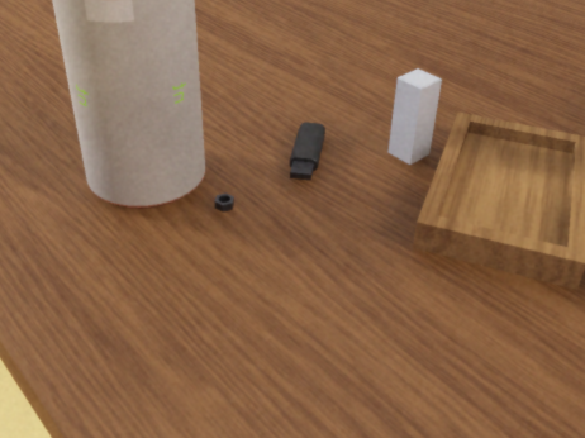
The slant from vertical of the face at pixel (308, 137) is 89 degrees.
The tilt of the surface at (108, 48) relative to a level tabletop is 90 degrees.
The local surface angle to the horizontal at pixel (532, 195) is 0 degrees.
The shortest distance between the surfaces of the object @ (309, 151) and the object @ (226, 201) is 3.7 cm.
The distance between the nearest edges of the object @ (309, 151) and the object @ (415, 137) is 3.9 cm.
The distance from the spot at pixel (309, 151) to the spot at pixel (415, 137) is 6.2 cm.
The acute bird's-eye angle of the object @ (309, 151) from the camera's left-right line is 81 degrees.
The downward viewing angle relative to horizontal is 39 degrees.
